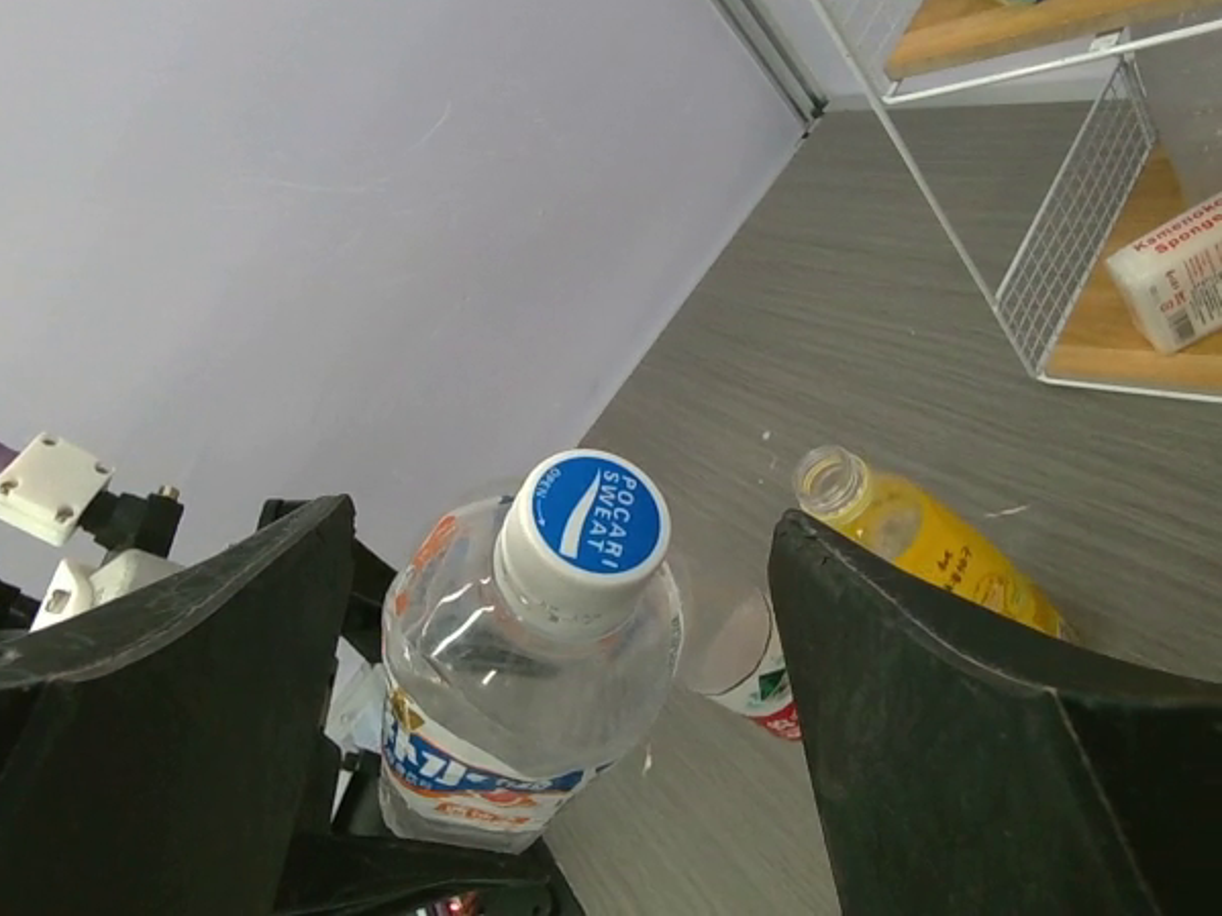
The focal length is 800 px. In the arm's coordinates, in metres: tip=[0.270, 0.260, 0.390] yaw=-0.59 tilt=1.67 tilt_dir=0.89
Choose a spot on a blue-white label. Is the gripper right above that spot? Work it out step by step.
Blue-white label: pixel (594, 509)
Going straight down, the gripper lands at: (557, 521)
Offset right in the picture ≈ 0.007 m
Offset up in the picture ≈ 0.001 m
Picture right, in the arm's axes = (cos(yaw), sin(yaw)) = (cos(-0.59), sin(-0.59)) = (0.831, -0.556)
Picture up, in the arm's axes = (-sin(yaw), cos(yaw)) = (0.556, 0.831)
Move = offset right * picture right + offset up * picture up = 0.007 * (0.831, -0.556) + 0.001 * (0.556, 0.831) = (0.006, -0.003) m
Goal = tip + move = (0.270, 0.260) + (0.006, -0.003) = (0.276, 0.257) m
Distance to move = sqrt(0.006^2 + (-0.003)^2) = 0.007 m
Lined up (within 0.02 m)? 0.007 < 0.02, so yes
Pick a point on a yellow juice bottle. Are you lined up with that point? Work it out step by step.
Yellow juice bottle: pixel (880, 509)
Going straight down, the gripper lands at: (557, 521)
Offset right in the picture ≈ 0.013 m
Offset up in the picture ≈ 0.116 m
Picture right, in the arm's axes = (cos(yaw), sin(yaw)) = (cos(-0.59), sin(-0.59)) = (0.831, -0.556)
Picture up, in the arm's axes = (-sin(yaw), cos(yaw)) = (0.556, 0.831)
Move = offset right * picture right + offset up * picture up = 0.013 * (0.831, -0.556) + 0.116 * (0.556, 0.831) = (0.075, 0.089) m
Goal = tip + move = (0.270, 0.260) + (0.075, 0.089) = (0.345, 0.349) m
Distance to move = sqrt(0.075^2 + 0.089^2) = 0.116 m
Lined up (within 0.02 m)? 0.116 >= 0.02, so no
